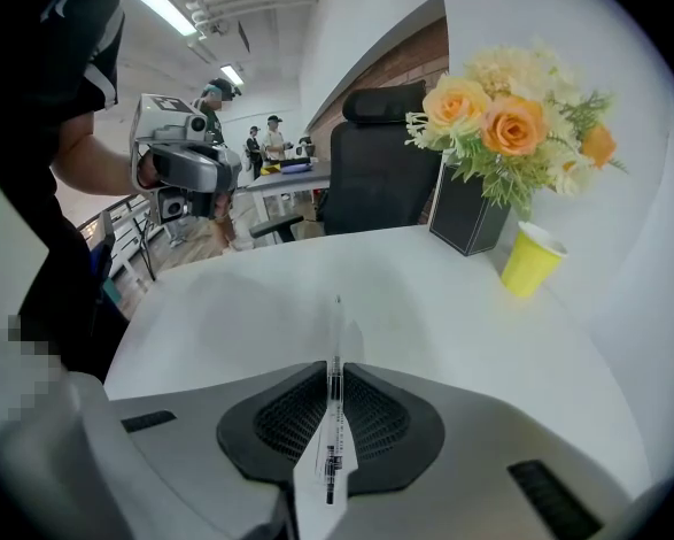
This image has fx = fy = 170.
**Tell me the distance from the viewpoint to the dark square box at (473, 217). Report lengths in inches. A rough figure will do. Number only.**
7

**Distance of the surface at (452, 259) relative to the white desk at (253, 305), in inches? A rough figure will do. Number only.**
10

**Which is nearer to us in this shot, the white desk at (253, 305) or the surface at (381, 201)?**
white desk at (253, 305)

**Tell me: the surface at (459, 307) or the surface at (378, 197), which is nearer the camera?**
surface at (459, 307)

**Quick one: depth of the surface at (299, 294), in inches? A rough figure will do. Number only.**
7

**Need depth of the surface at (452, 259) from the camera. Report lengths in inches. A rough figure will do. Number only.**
8

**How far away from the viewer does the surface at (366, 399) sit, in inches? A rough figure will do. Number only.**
3

